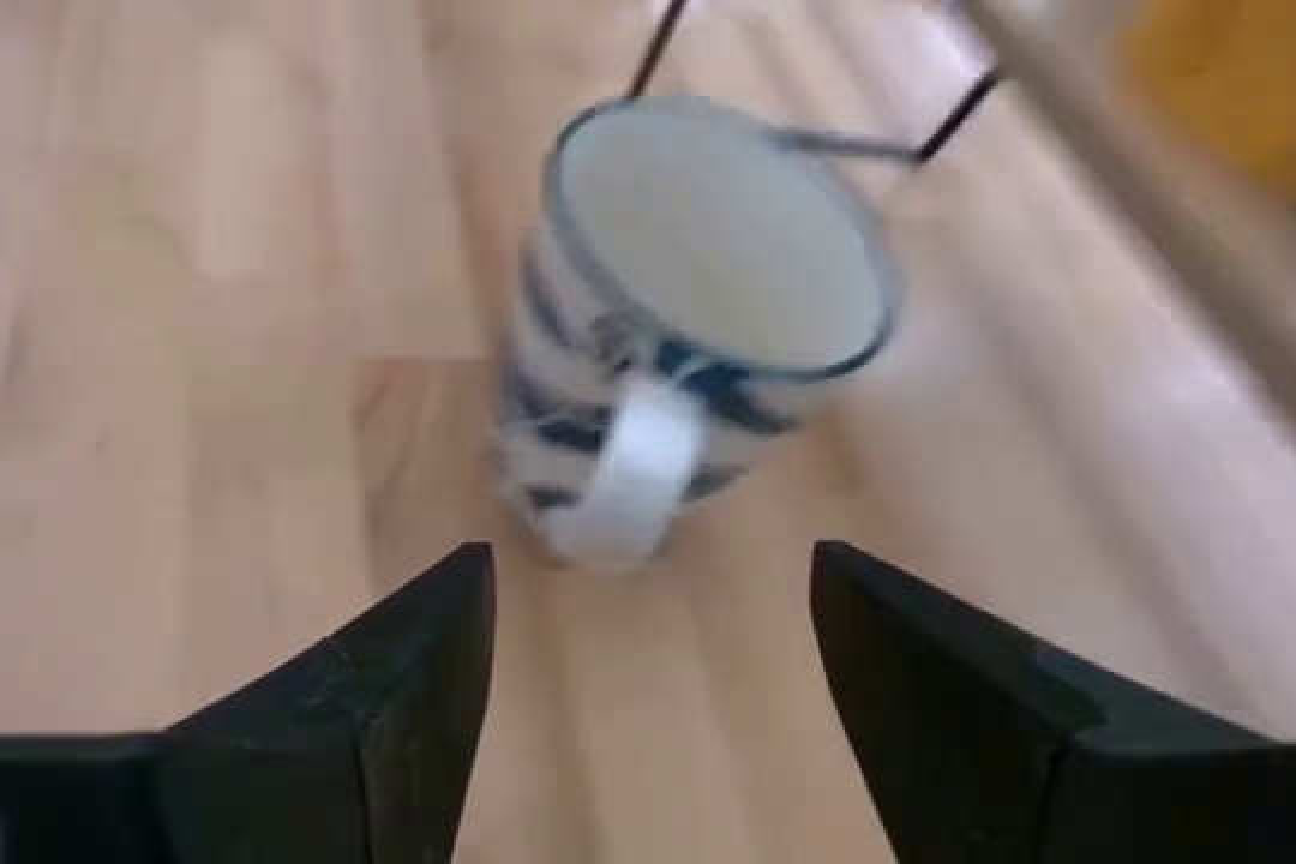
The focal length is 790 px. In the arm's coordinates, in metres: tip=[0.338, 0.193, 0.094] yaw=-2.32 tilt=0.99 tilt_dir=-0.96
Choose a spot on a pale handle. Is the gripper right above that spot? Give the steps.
Pale handle: at (608, 529)
Going straight down, the gripper lands at: (496, 756)
Error right in the image ~ 0.005 m
Error up in the image ~ 0.027 m
Image right, in the arm's axes = (cos(yaw), sin(yaw)) = (cos(-2.32), sin(-2.32)) = (-0.681, -0.732)
Image up, in the arm's axes = (-sin(yaw), cos(yaw)) = (0.732, -0.681)
Move = error right * image right + error up * image up = 0.005 * (-0.681, -0.732) + 0.027 * (0.732, -0.681) = (0.016, -0.022) m
New position = tip + move = (0.338, 0.193) + (0.016, -0.022) = (0.354, 0.171) m
Distance to move = sqrt(0.016**2 + (-0.022)**2) = 0.027 m
Lined up (within 0.02 m)? 0.027 >= 0.02, so no
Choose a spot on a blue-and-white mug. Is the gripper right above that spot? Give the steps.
Blue-and-white mug: at (651, 351)
Going straight down, the gripper lands at: (496, 756)
Error right in the image ~ 0.007 m
Error up in the image ~ 0.054 m
Image right, in the arm's axes = (cos(yaw), sin(yaw)) = (cos(-2.32), sin(-2.32)) = (-0.681, -0.732)
Image up, in the arm's axes = (-sin(yaw), cos(yaw)) = (0.732, -0.681)
Move = error right * image right + error up * image up = 0.007 * (-0.681, -0.732) + 0.054 * (0.732, -0.681) = (0.035, -0.042) m
New position = tip + move = (0.338, 0.193) + (0.035, -0.042) = (0.373, 0.151) m
Distance to move = sqrt(0.035**2 + (-0.042)**2) = 0.055 m
Lined up (within 0.02 m)? 0.055 >= 0.02, so no
